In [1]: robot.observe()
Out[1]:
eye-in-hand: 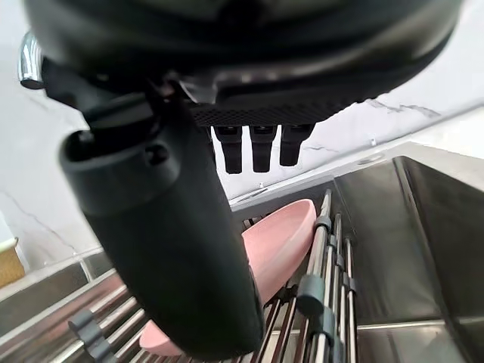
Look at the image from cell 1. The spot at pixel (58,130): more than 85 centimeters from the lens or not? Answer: No
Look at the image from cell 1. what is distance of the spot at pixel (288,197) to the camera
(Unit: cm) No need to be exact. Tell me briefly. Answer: About 27 centimeters.
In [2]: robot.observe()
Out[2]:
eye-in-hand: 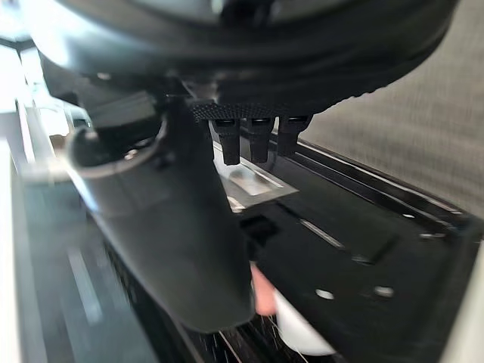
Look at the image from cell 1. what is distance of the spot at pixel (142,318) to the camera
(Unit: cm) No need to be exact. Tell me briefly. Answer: 22 centimeters or so.
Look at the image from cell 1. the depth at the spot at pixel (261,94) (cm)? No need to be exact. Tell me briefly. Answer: Somewhere near 6 centimeters.
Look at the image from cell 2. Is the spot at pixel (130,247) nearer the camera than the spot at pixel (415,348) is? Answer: Yes
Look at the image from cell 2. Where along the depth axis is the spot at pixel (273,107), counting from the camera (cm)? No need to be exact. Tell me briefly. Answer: It's roughly 6 centimeters from the lens.
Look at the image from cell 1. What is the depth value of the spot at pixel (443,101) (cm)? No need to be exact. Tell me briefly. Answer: I'd estimate 32 centimeters.
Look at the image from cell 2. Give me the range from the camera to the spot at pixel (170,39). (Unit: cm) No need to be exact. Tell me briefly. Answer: Roughly 4 centimeters.
